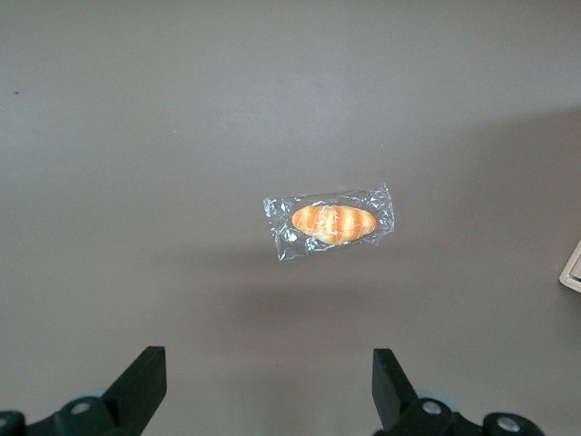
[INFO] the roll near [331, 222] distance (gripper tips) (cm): 38.5
